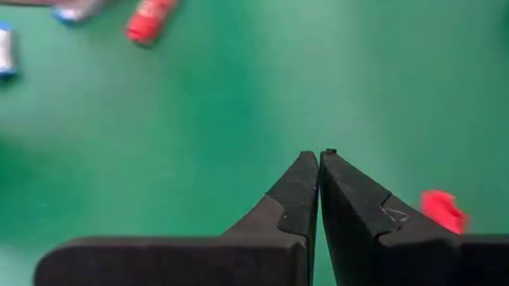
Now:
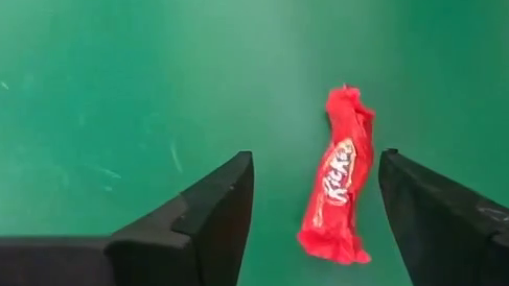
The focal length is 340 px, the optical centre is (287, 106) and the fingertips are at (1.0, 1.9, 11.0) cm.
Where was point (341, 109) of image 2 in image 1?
[435, 209]
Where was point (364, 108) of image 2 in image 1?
[458, 210]
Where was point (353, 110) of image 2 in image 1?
[448, 210]
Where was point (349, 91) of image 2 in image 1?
[442, 194]
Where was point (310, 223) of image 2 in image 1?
out of view
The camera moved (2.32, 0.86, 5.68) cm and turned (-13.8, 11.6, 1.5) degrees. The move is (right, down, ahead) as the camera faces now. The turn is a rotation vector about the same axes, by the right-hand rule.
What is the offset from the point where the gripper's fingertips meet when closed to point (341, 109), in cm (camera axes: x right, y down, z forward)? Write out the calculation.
In image 1: (435, 209)
Lens distortion: small, but the parallax is too slight for a reliable depth
Estimated depth ≈ 18.7 cm
Right of the camera = (x - centre x) × depth / focal length = (341 - 287) × 18.7 / 340 = 3.0 cm
Down from the camera = (y - centre y) × depth / focal length = (109 - 106) × 18.7 / 340 = 0.2 cm
From the fingertips = (right, down, depth) - fingertips = (3.0, 0.2, 18.7) - (1.0, 1.9, 11.0) = (2.0, -1.7, 7.7) cm
Is that point where the fingertips would close? no
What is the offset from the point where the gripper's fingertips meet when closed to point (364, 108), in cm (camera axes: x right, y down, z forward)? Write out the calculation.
In image 1: (458, 210)
Lens distortion: small, but the parallax is too slight for a reliable depth
Estimated depth ≈ 18.5 cm
Right of the camera = (x - centre x) × depth / focal length = (364 - 287) × 18.5 / 340 = 4.2 cm
Down from the camera = (y - centre y) × depth / focal length = (108 - 106) × 18.5 / 340 = 0.1 cm
From the fingertips = (right, down, depth) - fingertips = (4.2, 0.1, 18.5) - (1.0, 1.9, 11.0) = (3.2, -1.8, 7.5) cm
Is that point where the fingertips would close? no
